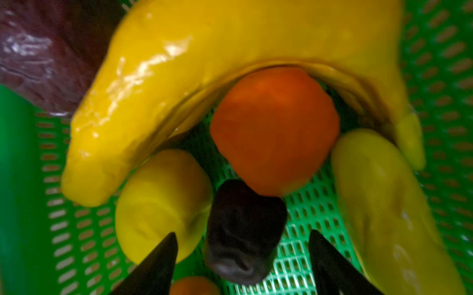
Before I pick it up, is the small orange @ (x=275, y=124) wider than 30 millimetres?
yes
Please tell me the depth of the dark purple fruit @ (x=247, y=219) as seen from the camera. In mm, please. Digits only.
98
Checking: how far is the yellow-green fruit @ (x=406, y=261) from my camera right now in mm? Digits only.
79
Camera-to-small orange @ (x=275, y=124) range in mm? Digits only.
75
